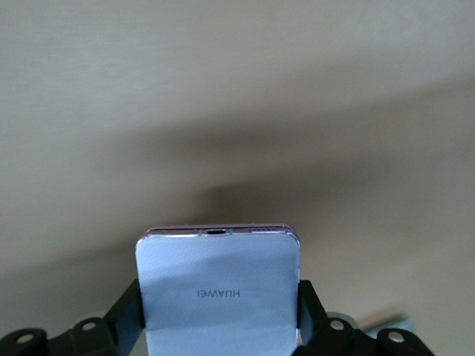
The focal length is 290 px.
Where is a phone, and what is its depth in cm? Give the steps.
Pixel: (220, 283)
Endpoints: (140, 289), (297, 289)
Size in the image = 297 - 140 = 157 px
Real size ≈ 7.2 cm
Depth = focal length × real size / size in the image = 290 × 7.2 / 157 = 13.3 cm
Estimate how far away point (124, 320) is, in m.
0.12
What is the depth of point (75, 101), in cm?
20.3
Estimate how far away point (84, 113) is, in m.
0.21
